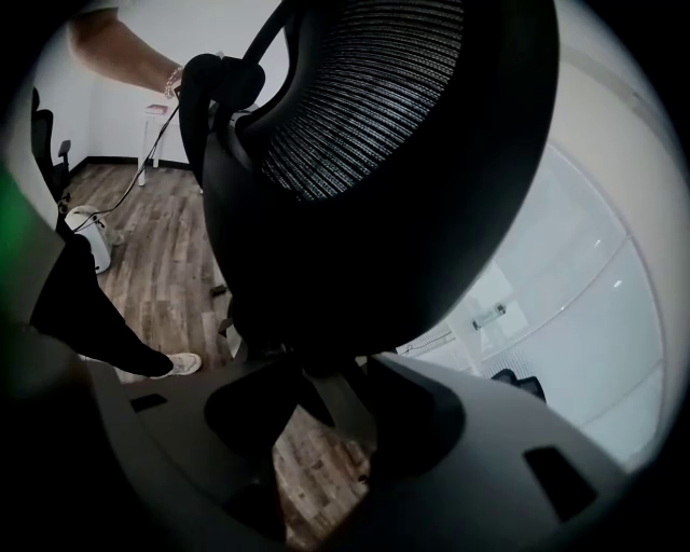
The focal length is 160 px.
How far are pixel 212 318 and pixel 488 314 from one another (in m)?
1.88

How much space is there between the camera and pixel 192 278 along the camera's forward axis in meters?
0.92

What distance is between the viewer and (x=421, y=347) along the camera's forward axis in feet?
3.29

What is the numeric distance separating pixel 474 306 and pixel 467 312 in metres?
0.07

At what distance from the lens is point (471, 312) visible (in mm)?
1031

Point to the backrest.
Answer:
[377, 140]

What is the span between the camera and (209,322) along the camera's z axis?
84.5 centimetres

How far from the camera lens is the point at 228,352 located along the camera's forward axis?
2.686 ft

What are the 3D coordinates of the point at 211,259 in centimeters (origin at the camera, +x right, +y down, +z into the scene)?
(-105.3, -12.5, 110.8)

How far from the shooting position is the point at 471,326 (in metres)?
0.97

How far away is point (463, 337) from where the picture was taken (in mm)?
899

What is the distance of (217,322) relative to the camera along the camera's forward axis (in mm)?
879

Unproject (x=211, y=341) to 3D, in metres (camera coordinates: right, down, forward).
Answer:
(-0.793, 0.404, 0.794)
